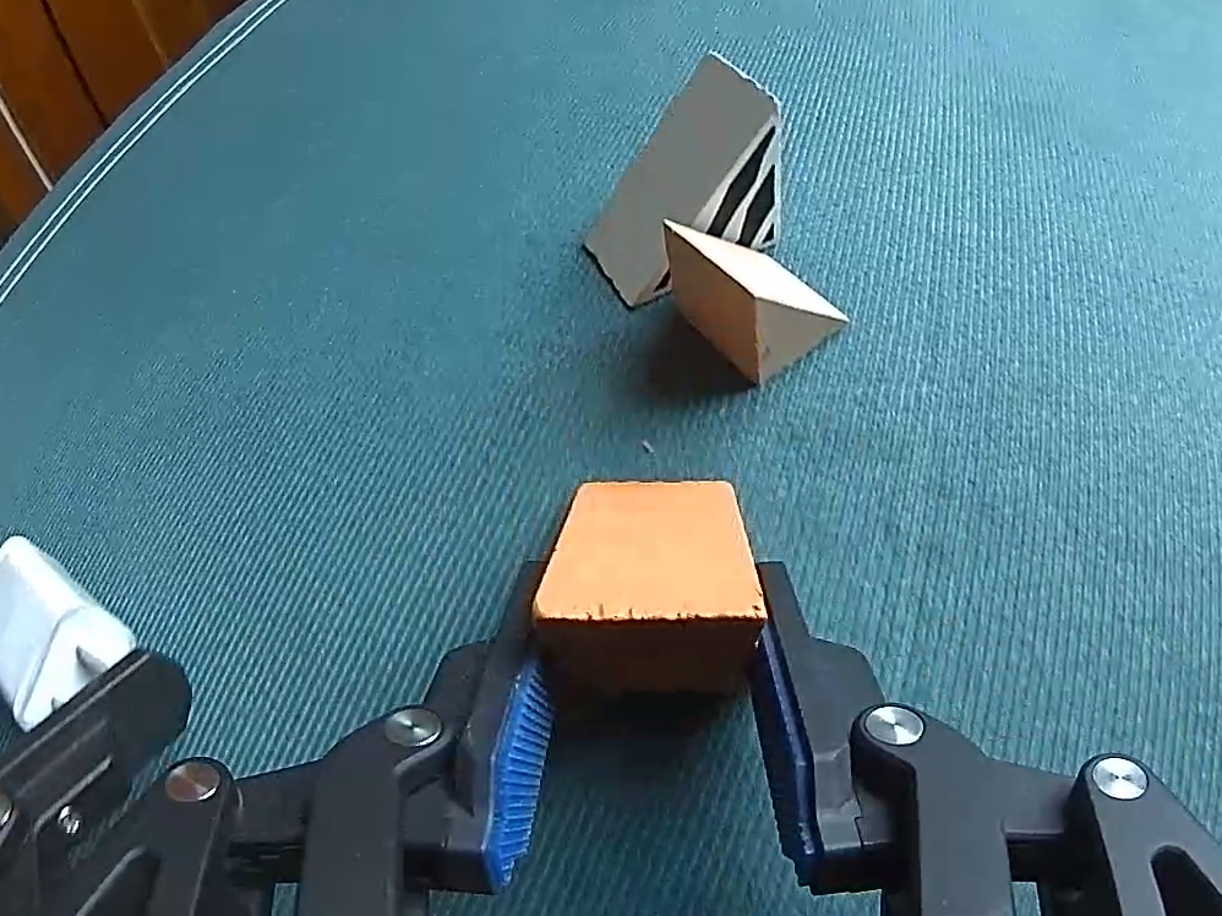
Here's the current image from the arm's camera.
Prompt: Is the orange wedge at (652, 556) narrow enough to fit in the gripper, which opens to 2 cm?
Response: No.

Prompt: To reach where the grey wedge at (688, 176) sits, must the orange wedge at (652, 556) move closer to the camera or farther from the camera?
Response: Farther.

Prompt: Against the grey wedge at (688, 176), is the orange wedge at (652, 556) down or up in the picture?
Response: Down.

